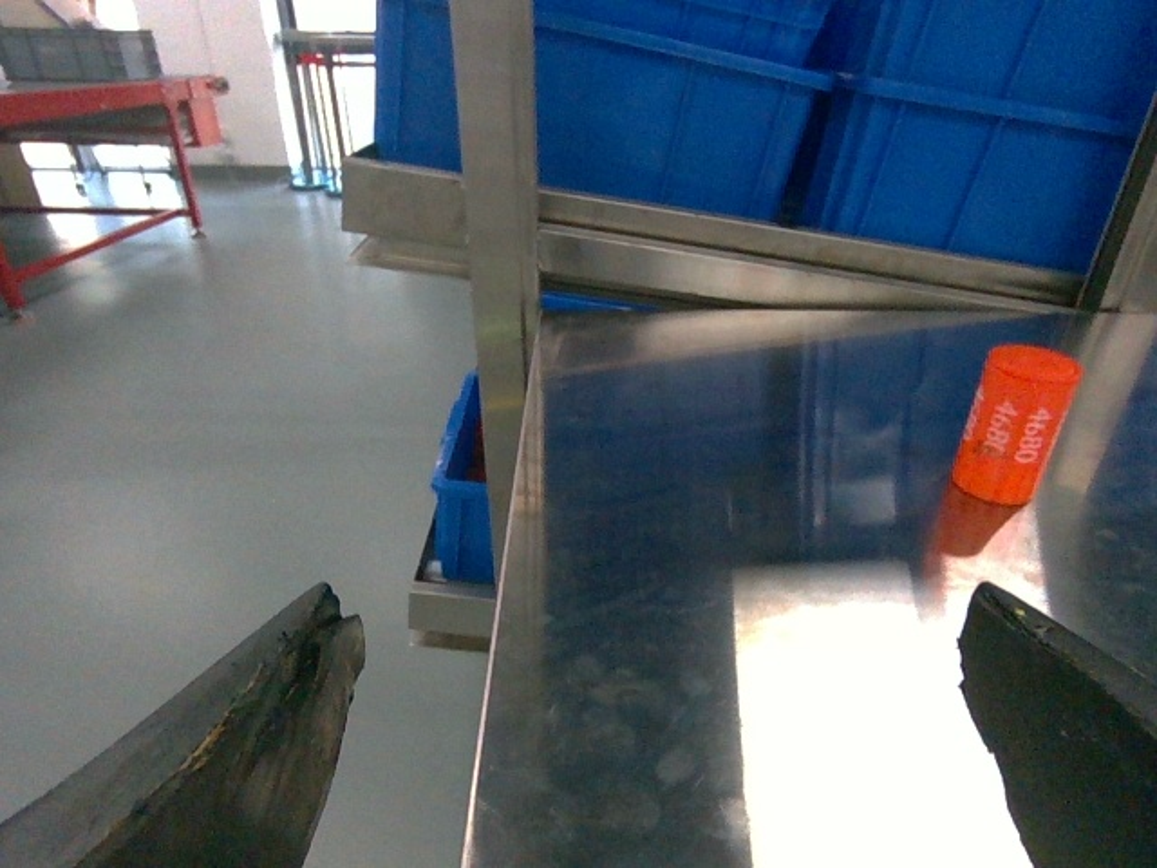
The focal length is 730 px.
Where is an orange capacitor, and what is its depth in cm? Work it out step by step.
Pixel: (1025, 389)
Opposite edges: (990, 499), (1040, 348)
Size in the image = √((1040 - 990)² + (499 - 348)²) = 159 px
Actual size ≈ 9.1 cm
Distance from the camera = focal length · actual size / size in the image = 730 · 9.1 / 159 = 41.8 cm
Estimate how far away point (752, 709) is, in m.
0.298
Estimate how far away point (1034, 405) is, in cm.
39.5
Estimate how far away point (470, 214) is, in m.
0.665
